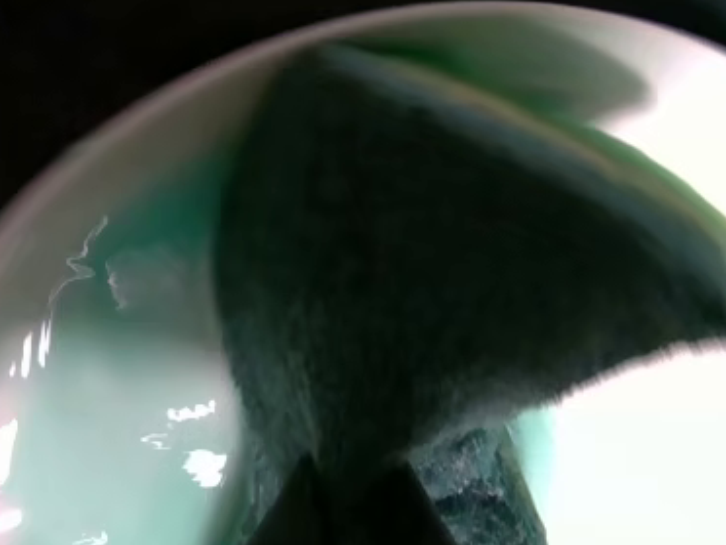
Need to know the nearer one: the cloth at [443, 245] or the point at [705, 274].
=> the cloth at [443, 245]
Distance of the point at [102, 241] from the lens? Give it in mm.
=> 96mm
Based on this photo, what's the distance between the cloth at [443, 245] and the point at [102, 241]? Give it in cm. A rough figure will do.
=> 5cm
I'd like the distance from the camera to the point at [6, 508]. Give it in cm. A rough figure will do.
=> 11cm
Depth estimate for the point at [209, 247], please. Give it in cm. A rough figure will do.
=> 10cm
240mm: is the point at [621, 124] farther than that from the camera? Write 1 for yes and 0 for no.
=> 0
